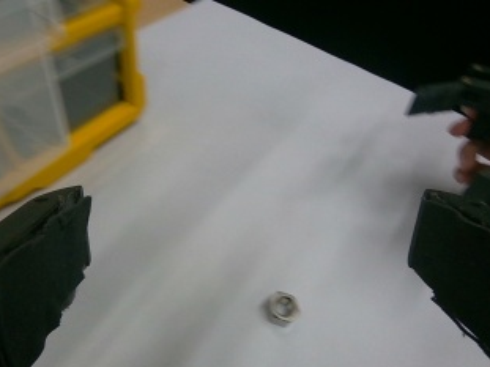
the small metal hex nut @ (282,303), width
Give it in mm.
22 mm
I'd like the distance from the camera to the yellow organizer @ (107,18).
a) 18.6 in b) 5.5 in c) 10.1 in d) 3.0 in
c)
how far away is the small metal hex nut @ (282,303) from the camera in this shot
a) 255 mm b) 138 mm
a)
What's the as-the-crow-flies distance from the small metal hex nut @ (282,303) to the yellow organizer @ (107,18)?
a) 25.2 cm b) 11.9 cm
a)
